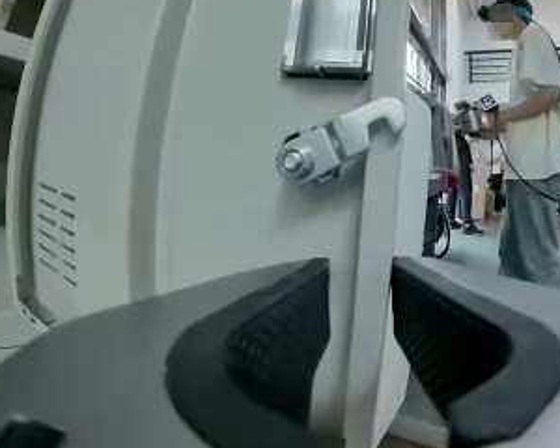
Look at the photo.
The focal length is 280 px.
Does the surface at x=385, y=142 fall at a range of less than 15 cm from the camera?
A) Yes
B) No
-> A
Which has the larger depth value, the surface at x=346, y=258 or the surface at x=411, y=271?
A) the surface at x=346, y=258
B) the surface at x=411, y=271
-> A
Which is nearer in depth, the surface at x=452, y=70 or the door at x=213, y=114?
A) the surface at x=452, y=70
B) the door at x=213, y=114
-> B
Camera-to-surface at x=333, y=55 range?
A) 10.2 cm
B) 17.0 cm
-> A
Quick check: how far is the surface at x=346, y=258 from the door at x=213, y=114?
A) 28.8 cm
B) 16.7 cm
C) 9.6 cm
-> C
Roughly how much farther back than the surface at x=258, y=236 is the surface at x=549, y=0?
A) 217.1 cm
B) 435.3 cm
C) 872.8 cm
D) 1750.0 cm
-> A
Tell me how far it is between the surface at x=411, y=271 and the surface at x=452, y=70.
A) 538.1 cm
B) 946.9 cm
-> A
